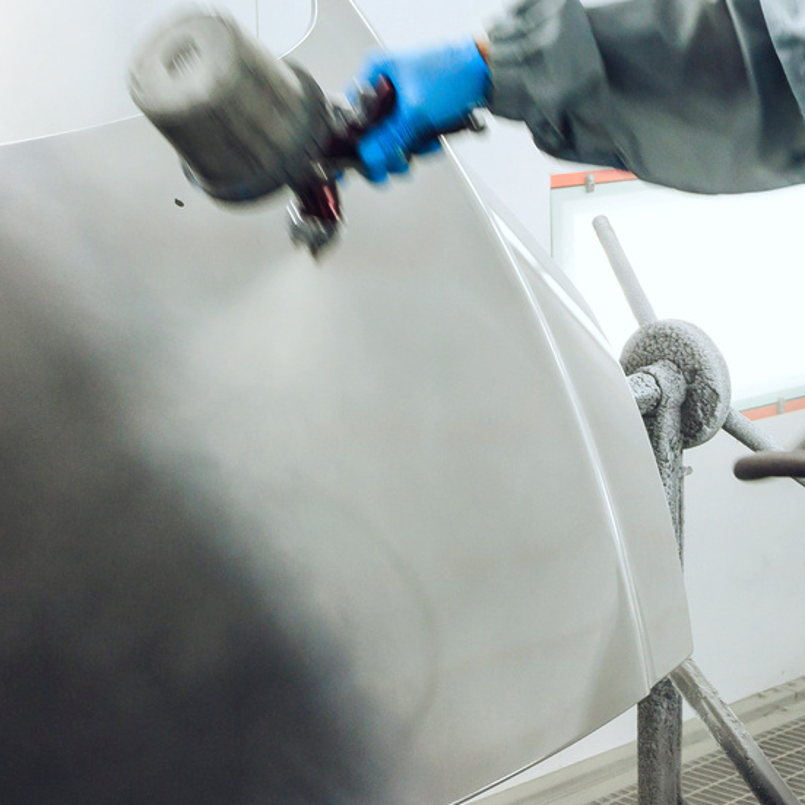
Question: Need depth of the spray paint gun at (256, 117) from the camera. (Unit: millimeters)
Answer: 1013 millimeters

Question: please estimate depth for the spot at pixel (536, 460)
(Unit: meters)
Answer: 1.134 meters

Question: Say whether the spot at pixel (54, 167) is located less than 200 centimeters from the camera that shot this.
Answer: yes

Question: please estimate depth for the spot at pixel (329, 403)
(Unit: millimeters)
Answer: 1164 millimeters

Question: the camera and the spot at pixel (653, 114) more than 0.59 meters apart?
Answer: yes

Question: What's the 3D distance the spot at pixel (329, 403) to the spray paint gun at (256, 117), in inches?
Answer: 9.5 inches

